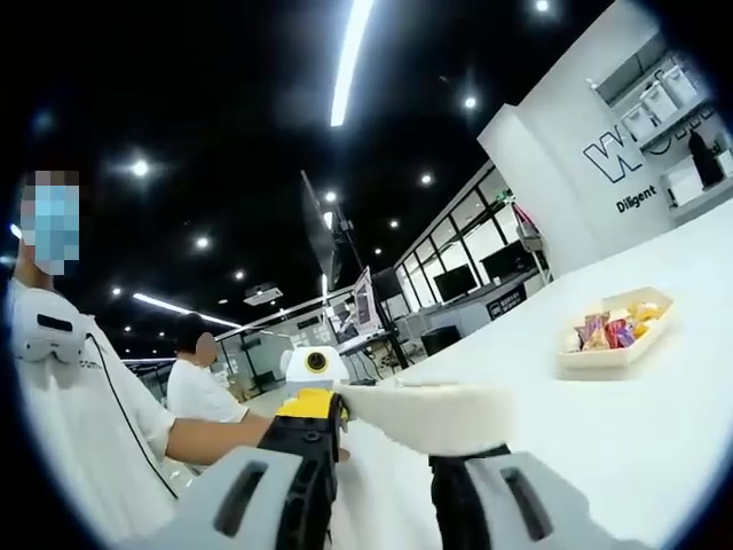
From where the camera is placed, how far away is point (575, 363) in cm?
21.7

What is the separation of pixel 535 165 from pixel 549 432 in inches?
109.60

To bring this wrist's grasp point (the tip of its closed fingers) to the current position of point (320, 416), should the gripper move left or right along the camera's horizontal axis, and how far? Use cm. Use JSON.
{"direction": "left", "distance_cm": 3.4}

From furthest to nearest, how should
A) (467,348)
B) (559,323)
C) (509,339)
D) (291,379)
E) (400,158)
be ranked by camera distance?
(400,158), (467,348), (509,339), (559,323), (291,379)

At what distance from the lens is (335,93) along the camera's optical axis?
4.806ft

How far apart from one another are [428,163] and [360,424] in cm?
351.2

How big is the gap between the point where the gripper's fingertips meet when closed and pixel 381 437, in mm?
259

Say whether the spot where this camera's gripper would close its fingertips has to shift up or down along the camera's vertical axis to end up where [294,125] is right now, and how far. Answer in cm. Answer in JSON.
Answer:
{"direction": "up", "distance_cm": 157.9}

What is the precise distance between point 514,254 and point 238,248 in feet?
13.200

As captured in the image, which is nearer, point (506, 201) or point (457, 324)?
point (457, 324)

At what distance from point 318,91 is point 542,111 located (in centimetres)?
236.3

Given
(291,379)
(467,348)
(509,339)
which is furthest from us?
(467,348)

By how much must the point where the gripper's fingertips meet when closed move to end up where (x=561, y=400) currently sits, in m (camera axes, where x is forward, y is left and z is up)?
(0.066, -0.195, -0.073)

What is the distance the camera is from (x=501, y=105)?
2126mm

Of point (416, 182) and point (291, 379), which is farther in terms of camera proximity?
point (416, 182)

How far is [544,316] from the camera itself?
0.541 m

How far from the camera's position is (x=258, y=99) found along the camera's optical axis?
4.405 ft

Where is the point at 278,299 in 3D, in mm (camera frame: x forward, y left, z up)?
(4733, 2096, -258)

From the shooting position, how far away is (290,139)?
194.3 cm

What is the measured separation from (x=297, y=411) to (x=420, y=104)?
2831 millimetres

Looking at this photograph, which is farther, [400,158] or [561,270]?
[400,158]

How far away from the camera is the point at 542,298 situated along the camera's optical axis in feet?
2.498

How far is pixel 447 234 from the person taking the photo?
4.633 metres

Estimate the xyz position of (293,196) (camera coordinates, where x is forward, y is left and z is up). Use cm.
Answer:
(279.6, 109.4, 115.7)

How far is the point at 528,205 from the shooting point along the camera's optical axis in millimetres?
2264

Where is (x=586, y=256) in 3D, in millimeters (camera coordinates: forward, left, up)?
(1777, -2108, 317)

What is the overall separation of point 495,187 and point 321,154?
2.652 meters
